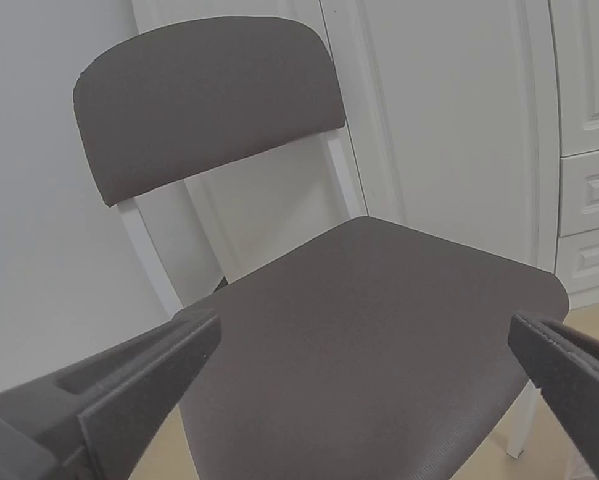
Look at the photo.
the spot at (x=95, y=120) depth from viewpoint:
35 cm
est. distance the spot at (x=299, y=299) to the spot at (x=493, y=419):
25 cm
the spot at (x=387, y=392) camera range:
26 cm
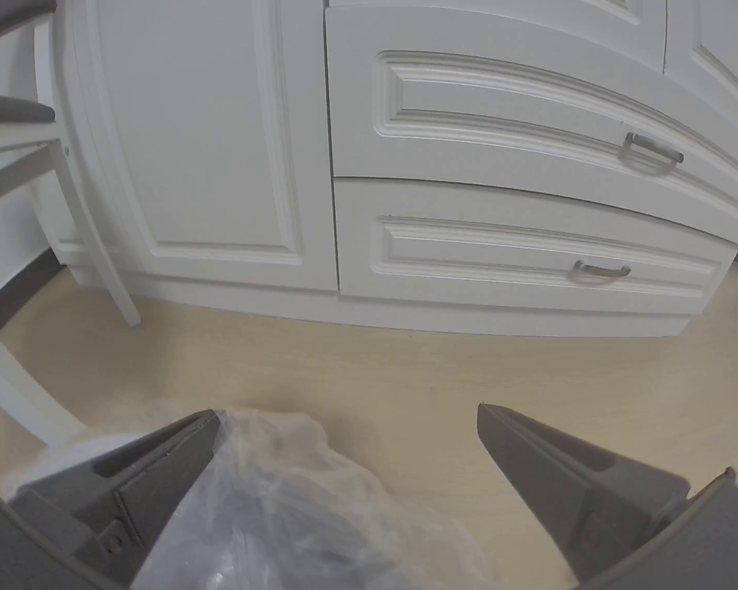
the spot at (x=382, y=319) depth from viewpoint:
46 cm
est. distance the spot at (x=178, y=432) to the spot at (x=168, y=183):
40 cm
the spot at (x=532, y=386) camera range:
38 cm
